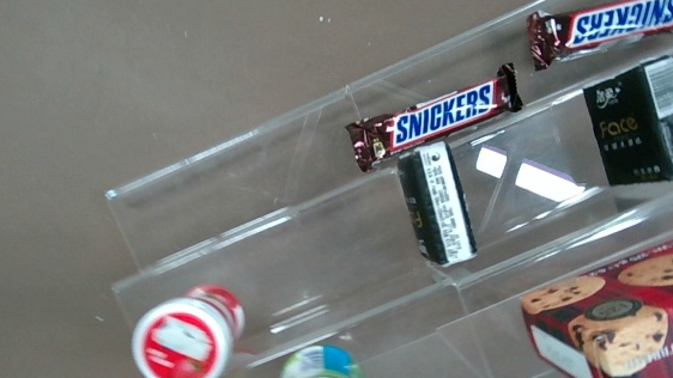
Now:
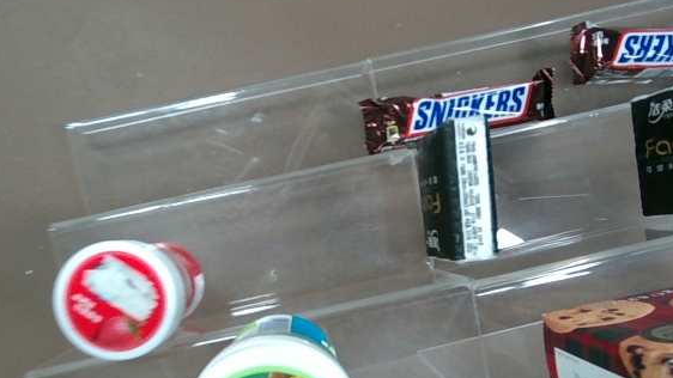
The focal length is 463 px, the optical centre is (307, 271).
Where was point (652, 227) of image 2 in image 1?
[619, 196]
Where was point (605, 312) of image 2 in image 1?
[566, 292]
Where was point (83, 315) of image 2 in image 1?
[158, 363]
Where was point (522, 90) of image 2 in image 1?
[488, 88]
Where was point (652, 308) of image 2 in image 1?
[603, 283]
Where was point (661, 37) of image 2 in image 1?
[610, 12]
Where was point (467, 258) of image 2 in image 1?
[450, 262]
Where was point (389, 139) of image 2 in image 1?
[377, 154]
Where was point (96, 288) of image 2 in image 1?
[164, 343]
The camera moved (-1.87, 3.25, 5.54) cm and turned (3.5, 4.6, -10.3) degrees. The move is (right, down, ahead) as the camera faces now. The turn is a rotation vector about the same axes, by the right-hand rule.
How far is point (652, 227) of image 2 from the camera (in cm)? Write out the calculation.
Match in image 1: (619, 196)
Lens distortion: small
Without the rotation = (619, 196) rotated by (-3.5, -4.6, 10.3) degrees = (572, 278)
Parallax in x = 572 - 652 = -80 px
Pixels from centre = 572 - 307 = 265 px
Depth = (focal length · move right - pixels from centre · move ahead) / parallax = (463 · (-1.87) - 265 · 5.54) / (-80) = (-865.81 - 1468.1) / (-80) = -2333.91 / (-80) = 29.2 cm
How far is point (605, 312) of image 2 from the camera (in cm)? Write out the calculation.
Match in image 1: (566, 292)
Lens distortion: small
Without the rotation = (566, 292) rotated by (-3.5, -4.6, 10.3) degrees = (511, 360)
Parallax in x = 511 - 605 = -94 px
Pixels from centre = 511 - 307 = 204 px
Depth = (focal length · move right - pixels from centre · move ahead) / parallax = (463 · (-1.87) - 204 · 5.54) / (-94) = (-865.81 - 1130.16) / (-94) = -1995.97 / (-94) = 21.2 cm
